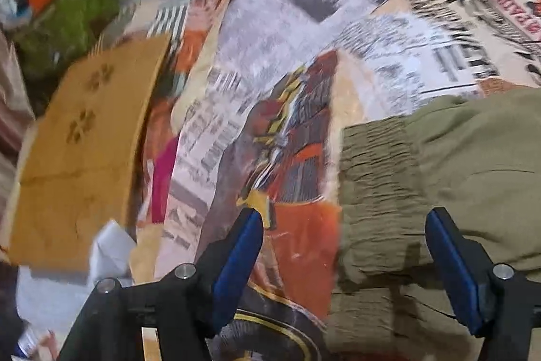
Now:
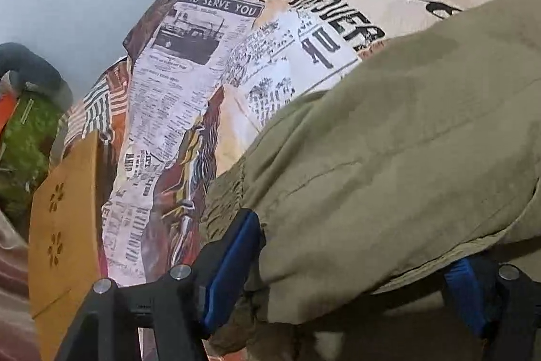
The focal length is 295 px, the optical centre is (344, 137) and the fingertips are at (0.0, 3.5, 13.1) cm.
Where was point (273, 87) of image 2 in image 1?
[404, 75]
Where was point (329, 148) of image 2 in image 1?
[492, 152]
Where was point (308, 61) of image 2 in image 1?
[436, 67]
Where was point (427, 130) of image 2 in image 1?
out of view
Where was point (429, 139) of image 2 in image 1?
out of view
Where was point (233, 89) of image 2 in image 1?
[353, 58]
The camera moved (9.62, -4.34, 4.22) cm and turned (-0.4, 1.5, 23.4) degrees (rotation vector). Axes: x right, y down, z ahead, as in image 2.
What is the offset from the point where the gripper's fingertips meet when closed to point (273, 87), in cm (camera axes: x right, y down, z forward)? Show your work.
In image 1: (404, 75)
Lens distortion: small
With the camera's turn undone = (404, 75) rotated by (0.4, -1.5, -23.4) degrees = (366, 56)
Disparity in x = 366 − 273 = 93 px
Pixels from centre = 366 − 344 = 22 px
Depth = (focal length × move right − pixels from centre × move ahead) ÷ disparity = (295 × 9.62 − 22 × 4.22) ÷ 93 = (2837.9 − 92.84) ÷ 93 = 2745.06 ÷ 93 = 29.5 cm
Right of the camera ≈ -7.3 cm
Down from the camera ≈ -5.2 cm
Offset = (right, down, depth) − fingertips = (-7.3, -5.2, 29.5) − (0.0, 3.5, 13.1) = (-7.3, -8.7, 16.4) cm
Between the fingers? no
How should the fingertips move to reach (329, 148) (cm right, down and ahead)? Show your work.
In image 1: (492, 152)
Lens distortion: too large to triangulate
Depth by eye ≈ 13.5 cm
Right of the camera = (x − centre x) × depth ÷ focal length = (329 − 344) × 13.5 ÷ 295 = -0.7 cm
Down from the camera = (y − centre y) × depth ÷ focal length = (148 − 137) × 13.5 ÷ 295 = 0.5 cm
Offset = (right, down, depth) − fingertips = (-0.7, 0.5, 13.5) − (0.0, 3.5, 13.1) = (-0.7, -3.0, 0.4) cm
Between the fingers? no
